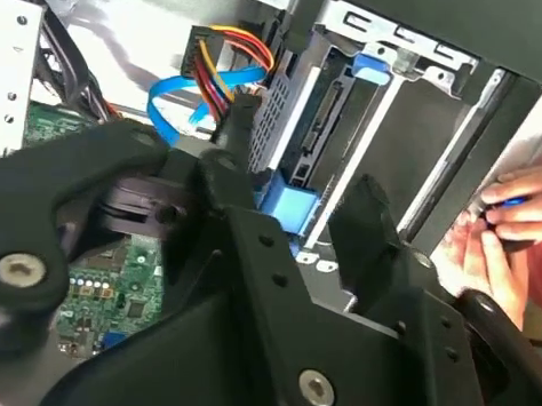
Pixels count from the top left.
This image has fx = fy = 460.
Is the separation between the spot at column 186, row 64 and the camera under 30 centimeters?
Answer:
Yes
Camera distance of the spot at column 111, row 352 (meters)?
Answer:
0.064 meters
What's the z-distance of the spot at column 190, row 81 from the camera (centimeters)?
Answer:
22.9 centimeters
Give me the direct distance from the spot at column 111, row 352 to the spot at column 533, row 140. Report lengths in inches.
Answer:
19.8 inches
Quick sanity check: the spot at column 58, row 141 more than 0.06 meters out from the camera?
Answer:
Yes
